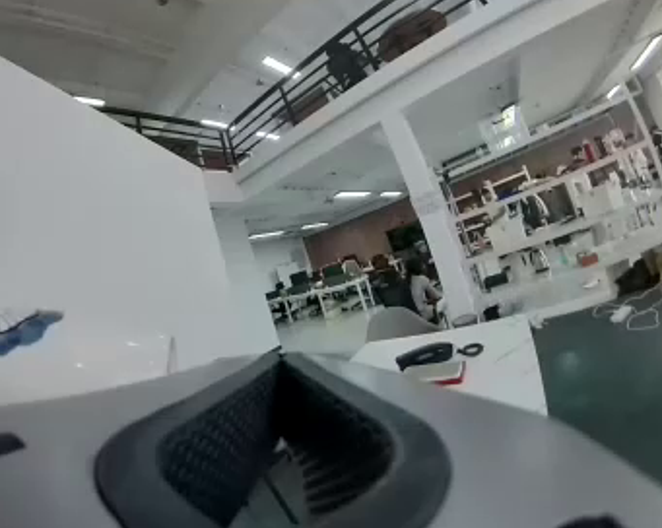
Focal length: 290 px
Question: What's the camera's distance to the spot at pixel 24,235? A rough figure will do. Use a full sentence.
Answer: The camera's distance to the spot at pixel 24,235 comes out to 0.8 m.

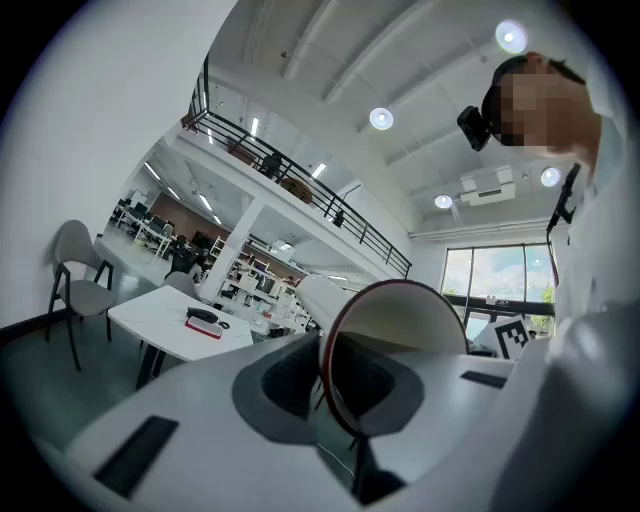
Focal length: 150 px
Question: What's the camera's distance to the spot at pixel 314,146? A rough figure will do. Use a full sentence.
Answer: The camera's distance to the spot at pixel 314,146 comes out to 5.0 m.

